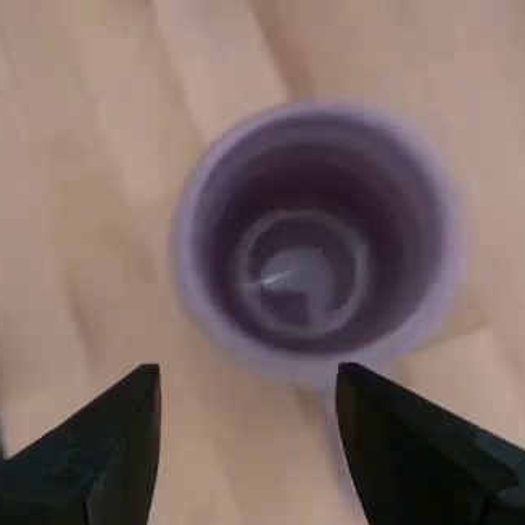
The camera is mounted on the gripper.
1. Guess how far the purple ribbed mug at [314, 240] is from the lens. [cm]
23.9
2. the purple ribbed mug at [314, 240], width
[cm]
7.8
